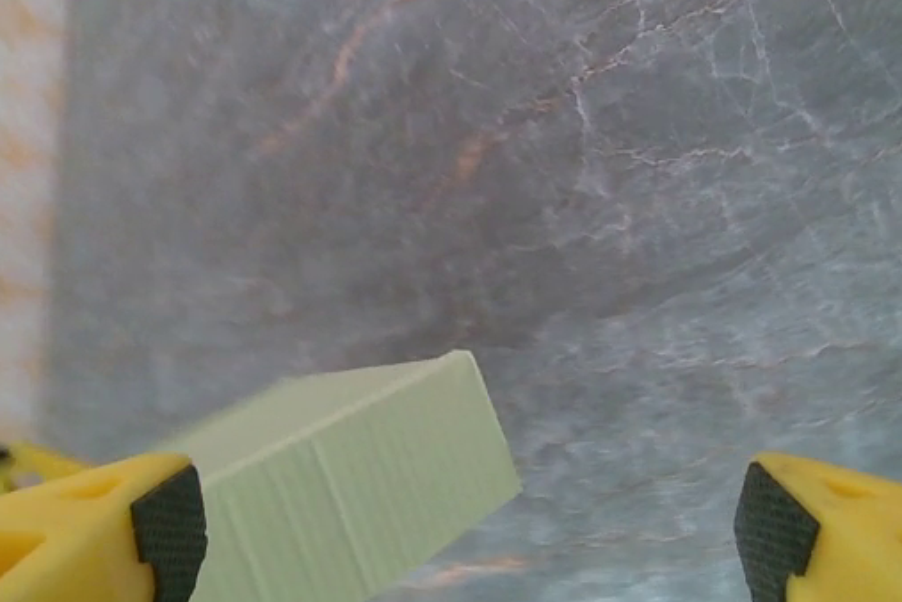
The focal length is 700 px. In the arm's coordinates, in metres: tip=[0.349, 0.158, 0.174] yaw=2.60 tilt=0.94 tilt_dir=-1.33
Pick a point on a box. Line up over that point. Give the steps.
Box: at (337, 487)
Spot straight below the gripper: (832, 401)
Offset right in the picture ≈ -0.070 m
Offset up in the picture ≈ -0.015 m
Picture right, in the arm's axes = (cos(yaw), sin(yaw)) = (cos(2.60), sin(2.60)) = (-0.857, 0.516)
Picture up, in the arm's axes = (-sin(yaw), cos(yaw)) = (-0.516, -0.857)
Move = offset right * picture right + offset up * picture up = -0.070 * (-0.857, 0.516) + (-0.015) * (-0.516, -0.857) = (0.068, -0.023) m
Target = tip + move = (0.349, 0.158) + (0.068, -0.023) = (0.417, 0.135) m
Length of the move = sqrt(0.068^2 + (-0.023)^2) = 0.072 m
Lined up to begin with (within 0.02 m)? 0.072 >= 0.02, so no
